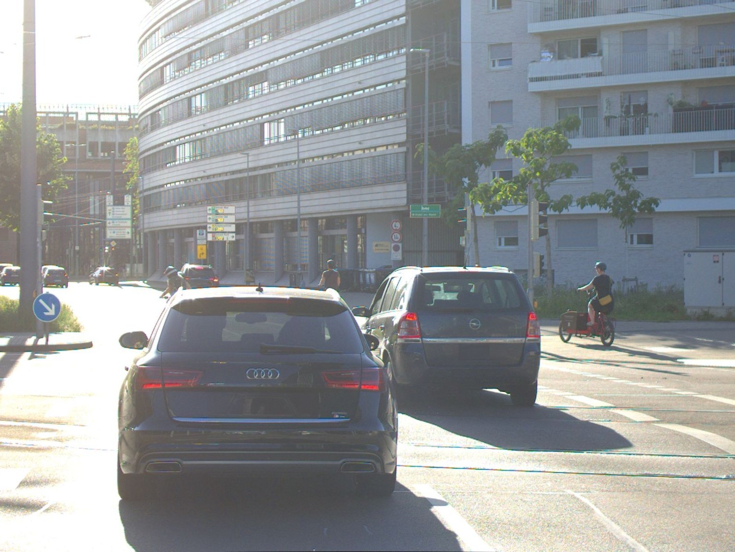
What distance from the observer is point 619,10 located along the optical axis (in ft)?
236

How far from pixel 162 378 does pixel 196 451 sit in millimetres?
613

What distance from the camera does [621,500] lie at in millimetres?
11150

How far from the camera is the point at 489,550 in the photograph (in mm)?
8995

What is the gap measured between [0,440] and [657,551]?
8324 millimetres

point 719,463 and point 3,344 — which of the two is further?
point 3,344

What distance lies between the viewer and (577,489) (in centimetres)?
1179

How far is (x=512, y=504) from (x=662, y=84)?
6202 centimetres

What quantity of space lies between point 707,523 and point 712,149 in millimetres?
62010

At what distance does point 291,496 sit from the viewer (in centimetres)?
976

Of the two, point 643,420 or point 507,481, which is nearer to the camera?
point 507,481

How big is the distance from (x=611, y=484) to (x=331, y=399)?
3632 mm

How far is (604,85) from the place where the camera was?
238 feet

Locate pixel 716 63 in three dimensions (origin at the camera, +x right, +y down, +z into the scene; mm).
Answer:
(15297, -9209, 69027)

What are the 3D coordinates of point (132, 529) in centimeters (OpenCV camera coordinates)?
(-144, 154, 965)

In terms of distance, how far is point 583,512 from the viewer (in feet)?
34.2

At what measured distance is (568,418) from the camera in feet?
57.2

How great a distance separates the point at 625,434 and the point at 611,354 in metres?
17.3

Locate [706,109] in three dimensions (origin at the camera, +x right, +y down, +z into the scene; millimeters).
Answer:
(15066, -7339, 70026)

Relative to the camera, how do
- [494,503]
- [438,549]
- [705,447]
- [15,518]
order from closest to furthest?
1. [438,549]
2. [15,518]
3. [494,503]
4. [705,447]

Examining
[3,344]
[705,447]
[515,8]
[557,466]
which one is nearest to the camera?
[557,466]

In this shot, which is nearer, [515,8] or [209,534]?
[209,534]

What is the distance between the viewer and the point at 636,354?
107 ft
